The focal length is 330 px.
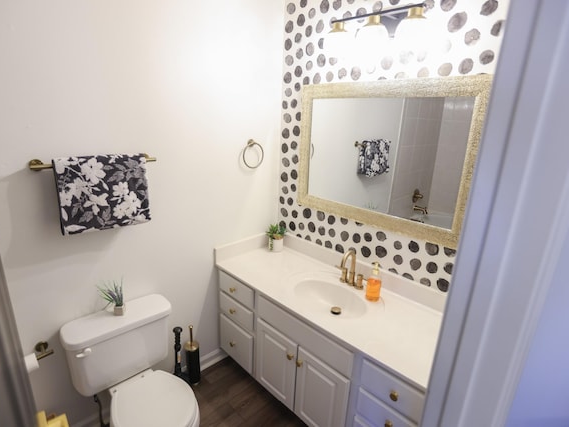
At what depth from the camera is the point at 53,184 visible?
1.35 metres

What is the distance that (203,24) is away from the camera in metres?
1.68

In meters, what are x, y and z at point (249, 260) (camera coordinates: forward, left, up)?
(2.12, 0.22, -0.30)

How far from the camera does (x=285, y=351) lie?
5.71ft

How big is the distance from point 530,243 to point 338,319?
116 centimetres

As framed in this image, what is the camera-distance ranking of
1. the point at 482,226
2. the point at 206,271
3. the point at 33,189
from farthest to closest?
the point at 206,271, the point at 33,189, the point at 482,226

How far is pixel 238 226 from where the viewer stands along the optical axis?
2.14 meters

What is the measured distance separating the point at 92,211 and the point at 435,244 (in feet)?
5.02

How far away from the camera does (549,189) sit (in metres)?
0.48

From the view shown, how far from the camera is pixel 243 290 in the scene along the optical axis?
1912 millimetres

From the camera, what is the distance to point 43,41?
124 cm

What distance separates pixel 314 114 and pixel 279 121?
28 cm

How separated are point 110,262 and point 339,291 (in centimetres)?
119

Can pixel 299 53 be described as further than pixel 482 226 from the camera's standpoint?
Yes

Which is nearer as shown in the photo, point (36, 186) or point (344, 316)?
point (36, 186)

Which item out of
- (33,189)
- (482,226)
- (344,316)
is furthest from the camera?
(344,316)

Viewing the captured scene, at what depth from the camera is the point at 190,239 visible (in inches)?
74.9

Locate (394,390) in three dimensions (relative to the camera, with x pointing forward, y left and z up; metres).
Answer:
(1.30, -0.42, -0.68)

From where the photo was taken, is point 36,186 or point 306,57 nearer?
point 36,186

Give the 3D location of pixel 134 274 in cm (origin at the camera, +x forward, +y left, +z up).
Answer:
(170, 78, -31)

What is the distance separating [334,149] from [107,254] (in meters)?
1.34

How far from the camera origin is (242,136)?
6.57 feet

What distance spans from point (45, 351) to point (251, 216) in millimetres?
1278
